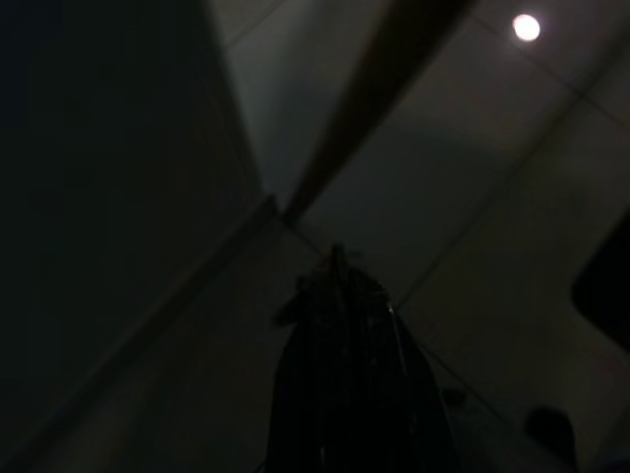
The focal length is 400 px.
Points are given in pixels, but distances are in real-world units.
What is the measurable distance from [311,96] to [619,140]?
58.1 centimetres

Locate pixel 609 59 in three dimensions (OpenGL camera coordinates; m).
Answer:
(0.573, 0.349, -0.751)

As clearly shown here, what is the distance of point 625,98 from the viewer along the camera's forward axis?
0.738 metres

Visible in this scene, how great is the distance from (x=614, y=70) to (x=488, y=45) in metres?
0.248

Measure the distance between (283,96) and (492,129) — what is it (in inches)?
15.38

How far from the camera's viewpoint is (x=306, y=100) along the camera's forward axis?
719 mm

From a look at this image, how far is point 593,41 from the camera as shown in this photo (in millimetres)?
756

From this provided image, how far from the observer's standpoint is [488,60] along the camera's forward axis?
74.4 cm

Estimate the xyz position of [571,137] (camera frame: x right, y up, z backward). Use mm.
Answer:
(479, 190, -723)

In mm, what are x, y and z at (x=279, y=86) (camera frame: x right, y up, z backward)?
(-66, 286, -731)

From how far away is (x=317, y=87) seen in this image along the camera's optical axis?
724 mm

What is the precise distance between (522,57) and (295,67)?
0.438 metres

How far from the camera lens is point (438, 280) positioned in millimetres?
628

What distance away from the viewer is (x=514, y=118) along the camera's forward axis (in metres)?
0.726

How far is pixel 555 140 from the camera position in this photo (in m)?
0.720

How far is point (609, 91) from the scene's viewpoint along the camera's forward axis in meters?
0.740

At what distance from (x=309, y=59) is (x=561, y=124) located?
0.489m

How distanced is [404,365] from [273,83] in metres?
0.736
